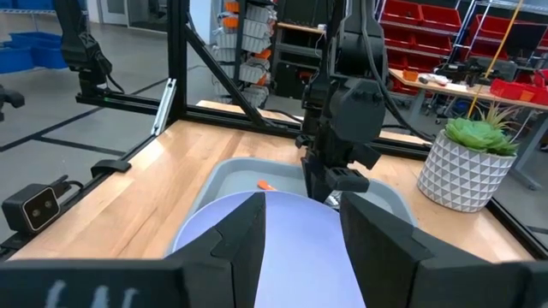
Query: Compute the depth of pixel [230, 210] in camera coordinates.
Result: 0.406 metres.
Query: camera to pixel [260, 26] distance pls
Result: 2.607 metres.
Query: Pixel [402, 100] or pixel [23, 86], farther from camera?
Result: Pixel [402, 100].
Query: Pixel [99, 228] — depth?
Result: 0.367 metres.
Query: quick q: pixel [217, 134] under 0.46 metres from the cam?
Result: No.
Query: How far is pixel [375, 122] from me, looking through this camera?
Result: 0.339 metres.
